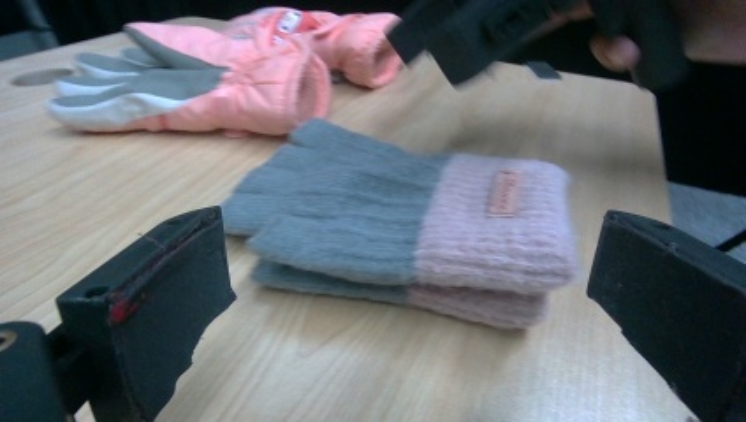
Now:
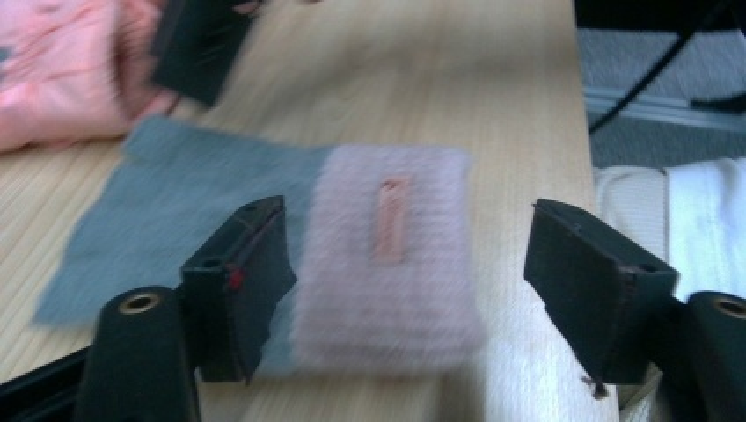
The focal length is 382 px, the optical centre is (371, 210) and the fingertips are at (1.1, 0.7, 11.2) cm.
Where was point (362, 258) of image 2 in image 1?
[479, 213]
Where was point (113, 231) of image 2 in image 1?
[275, 180]
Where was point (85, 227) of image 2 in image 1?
[253, 177]
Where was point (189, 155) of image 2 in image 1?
[340, 146]
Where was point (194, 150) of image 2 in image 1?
[345, 143]
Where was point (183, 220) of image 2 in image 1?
[332, 177]
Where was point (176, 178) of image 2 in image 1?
[329, 157]
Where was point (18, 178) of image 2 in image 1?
[201, 149]
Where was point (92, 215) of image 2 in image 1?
[259, 170]
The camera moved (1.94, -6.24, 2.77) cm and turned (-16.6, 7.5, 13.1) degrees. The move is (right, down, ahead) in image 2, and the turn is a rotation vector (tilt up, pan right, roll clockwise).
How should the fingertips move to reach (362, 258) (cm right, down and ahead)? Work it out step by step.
Match in image 1: (479, 213)
Lens distortion: small
Without the rotation = (479, 213) rotated by (16.6, -7.5, -13.1) degrees = (416, 82)
Disparity in y = 82 − 258 = -176 px
Pixels from centre = 82 − 210 = -128 px
Depth = (focal length × move down − pixels from centre × move ahead) / disparity = (382 × (-6.24) − (-128) × 2.77) / (-176) = (-2383.68 − (-354.56)) / (-176) = -2029.12 / (-176) = 11.5 cm
Right of the camera = (x − centre x) × depth / focal length = (362 − 371) × 11.5 / 382 = -0.3 cm
Down from the camera = (y − centre y) × depth / focal length = (258 − 210) × 11.5 / 382 = 1.4 cm
Offset = (right, down, depth) − fingertips = (-0.3, 1.4, 11.5) − (1.1, 0.7, 11.2) = (-1.4, 0.7, 0.3) cm
Between the fingers? yes
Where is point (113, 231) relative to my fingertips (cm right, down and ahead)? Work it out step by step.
Match in image 1: (275, 180)
Lens distortion: small
Without the rotation = (275, 180) rotated by (16.6, -7.5, -13.1) degrees = (194, 91)
Disparity in y = 91 − 231 = -140 px
Pixels from centre = 91 − 210 = -119 px
Depth = (focal length × move down − pixels from centre × move ahead) / disparity = (382 × (-6.24) − (-119) × 2.77) / (-140) = (-2383.68 − (-329.63)) / (-140) = -2054.05 / (-140) = 14.7 cm
Right of the camera = (x − centre x) × depth / focal length = (113 − 371) × 14.7 / 382 = -9.9 cm
Down from the camera = (y − centre y) × depth / focal length = (231 − 210) × 14.7 / 382 = 0.8 cm
Offset = (right, down, depth) − fingertips = (-9.9, 0.8, 14.7) − (1.1, 0.7, 11.2) = (-11.0, 0.1, 3.5) cm
Between the fingers? no
